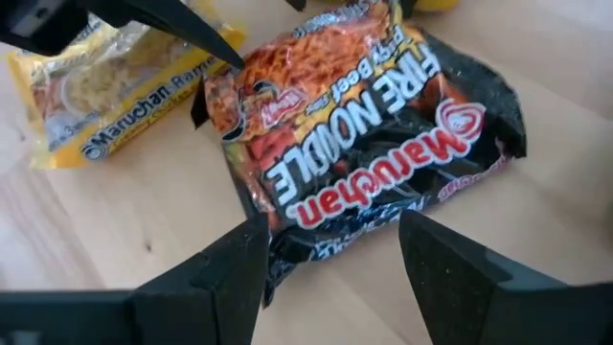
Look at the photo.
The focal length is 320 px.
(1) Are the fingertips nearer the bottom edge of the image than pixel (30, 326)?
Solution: no
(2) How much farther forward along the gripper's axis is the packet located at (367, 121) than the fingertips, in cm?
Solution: 4 cm
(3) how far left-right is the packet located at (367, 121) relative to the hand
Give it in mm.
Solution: 16 mm right
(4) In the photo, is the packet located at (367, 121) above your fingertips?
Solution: yes
